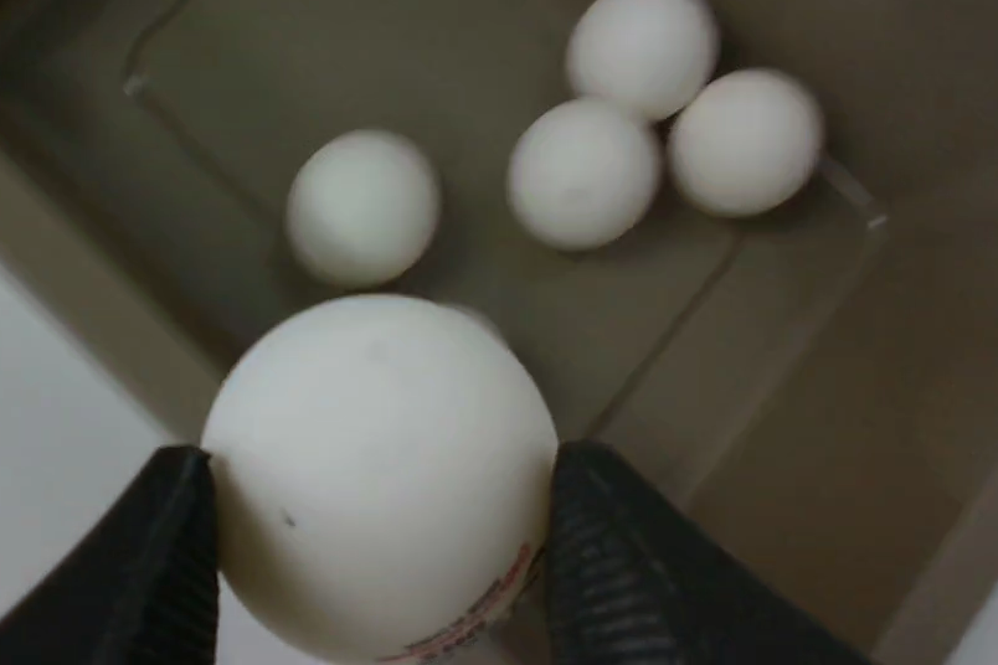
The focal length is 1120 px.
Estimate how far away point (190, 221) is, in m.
0.316
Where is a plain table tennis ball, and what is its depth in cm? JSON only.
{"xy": [751, 129], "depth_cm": 31.1}
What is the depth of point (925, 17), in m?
0.304
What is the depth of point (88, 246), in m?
0.223
